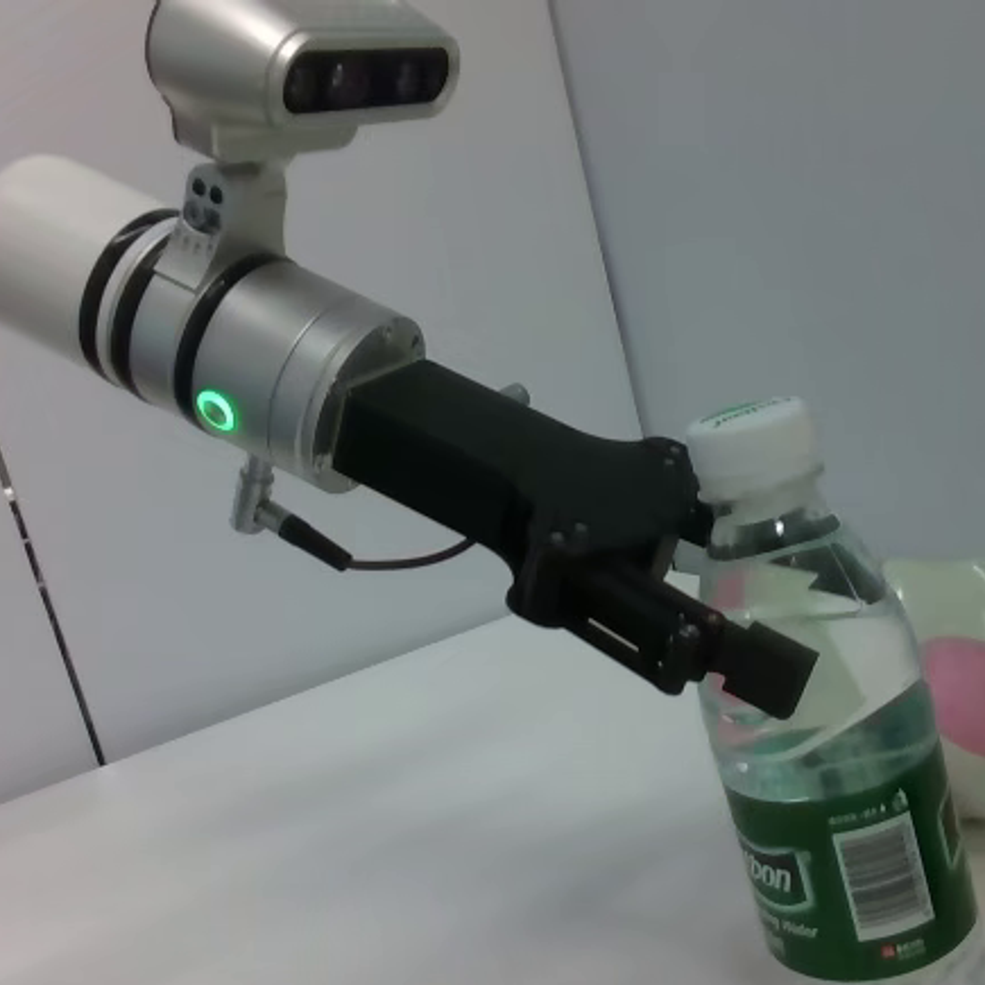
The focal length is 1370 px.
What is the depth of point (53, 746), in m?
0.811
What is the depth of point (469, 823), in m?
0.595
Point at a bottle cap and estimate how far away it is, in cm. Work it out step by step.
Position in the image: (750, 447)
Edges: (692, 464), (813, 432)
Span in pixels = sqrt((813 - 692)^2 + (464 - 432)^2) = 125 px
True span: about 3.1 cm
Depth = focal length * true span / span in pixels = 1370 * 3.1 / 125 = 34.0 cm
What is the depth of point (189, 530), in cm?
83.4
